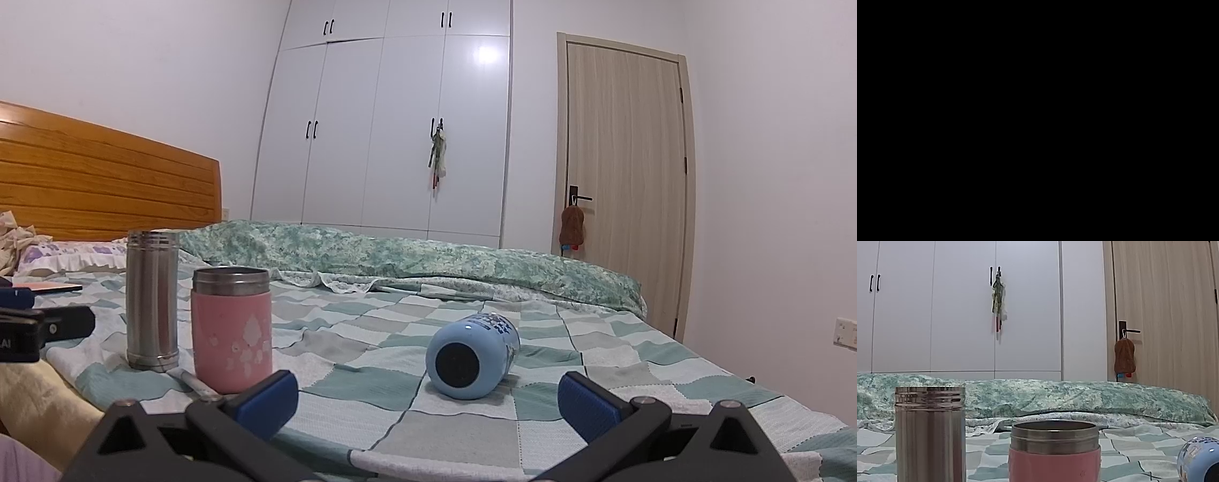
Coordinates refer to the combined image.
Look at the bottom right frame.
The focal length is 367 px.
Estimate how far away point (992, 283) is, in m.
2.343
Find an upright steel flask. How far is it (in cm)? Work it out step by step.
Location: (931, 470)
Opposite edges: (897, 473), (966, 472)
Size in pixels = sqrt((966 - 897)**2 + (473 - 472)**2) = 69 px
Real size ~ 5.9 cm
Distance from the camera = focal length * real size / size in pixels = 367 * 5.9 / 69 = 31.4 cm
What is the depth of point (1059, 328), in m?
2.351
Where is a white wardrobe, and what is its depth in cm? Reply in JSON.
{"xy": [948, 268], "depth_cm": 234.3}
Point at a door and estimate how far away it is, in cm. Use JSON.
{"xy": [1163, 302], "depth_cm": 234.0}
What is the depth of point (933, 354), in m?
2.367
